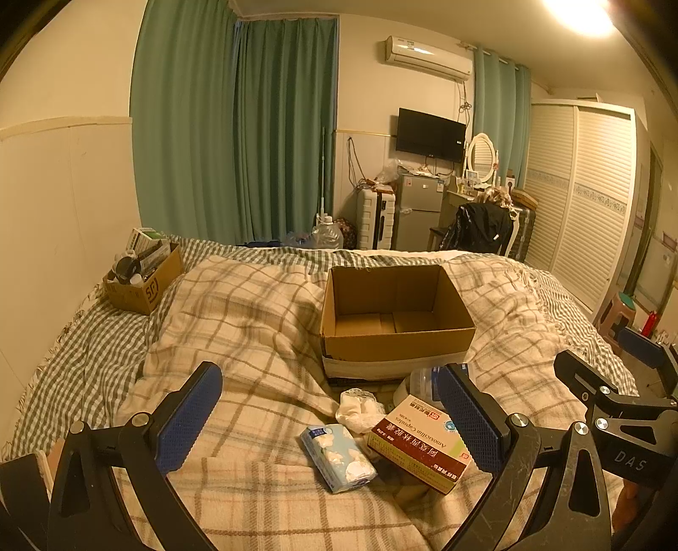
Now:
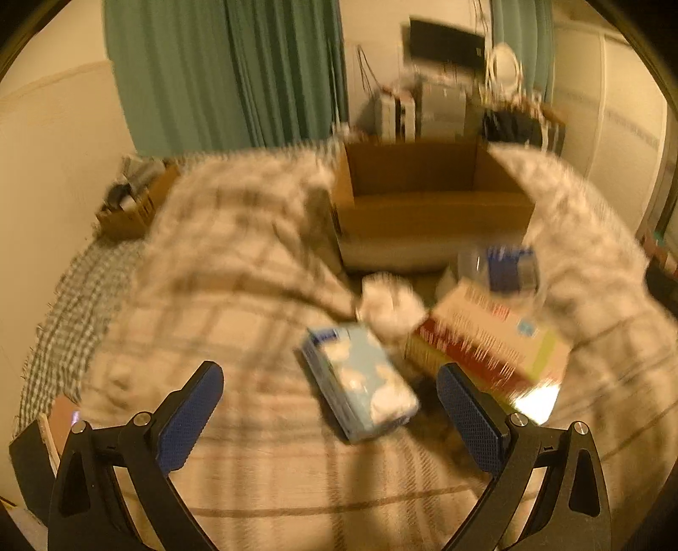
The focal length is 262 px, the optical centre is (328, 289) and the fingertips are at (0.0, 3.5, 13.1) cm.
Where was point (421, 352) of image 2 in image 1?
[378, 442]
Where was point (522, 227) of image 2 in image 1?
[465, 346]
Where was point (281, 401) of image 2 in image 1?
[290, 469]
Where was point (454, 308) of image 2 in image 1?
[401, 414]
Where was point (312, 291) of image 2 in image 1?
[304, 397]
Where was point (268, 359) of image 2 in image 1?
[280, 443]
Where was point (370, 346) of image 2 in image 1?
[345, 437]
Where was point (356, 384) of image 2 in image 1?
[337, 460]
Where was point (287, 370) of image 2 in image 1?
[292, 450]
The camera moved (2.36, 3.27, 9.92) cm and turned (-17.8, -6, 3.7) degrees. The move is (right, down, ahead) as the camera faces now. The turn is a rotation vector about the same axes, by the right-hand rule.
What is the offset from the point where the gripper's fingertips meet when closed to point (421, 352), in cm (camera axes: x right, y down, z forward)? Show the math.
Same point in image 1: (378, 442)
Lens distortion: too large to triangulate
Depth ≈ 15.1 cm
Right of the camera ≈ 5.7 cm
Down from the camera ≈ 3.9 cm
From the fingertips = (right, down, depth) − fingertips = (5.7, 3.9, 15.1) − (0.0, 3.5, 13.1) = (5.7, 0.4, 2.0) cm
Between the fingers? no
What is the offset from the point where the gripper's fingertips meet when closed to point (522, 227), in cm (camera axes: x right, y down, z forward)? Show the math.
Same point in image 1: (465, 346)
Lens distortion: too large to triangulate
Depth ≈ 21.8 cm
Right of the camera ≈ 20.8 cm
Down from the camera ≈ -6.7 cm
From the fingertips = (right, down, depth) − fingertips = (20.8, -6.7, 21.8) − (0.0, 3.5, 13.1) = (20.8, -10.2, 8.7) cm
Between the fingers? no
